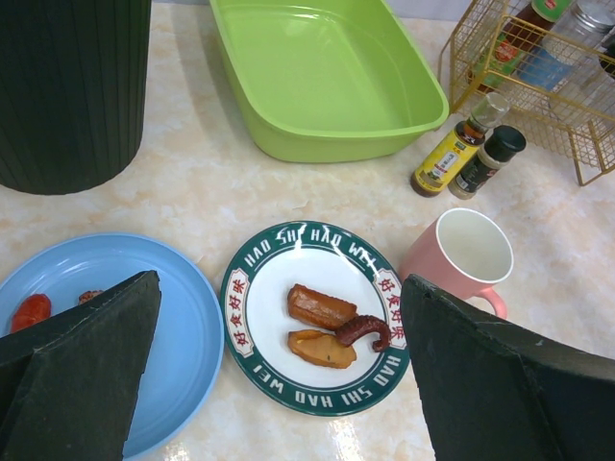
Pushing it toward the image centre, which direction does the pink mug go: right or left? Left.
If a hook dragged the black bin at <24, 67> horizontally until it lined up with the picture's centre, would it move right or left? Right.
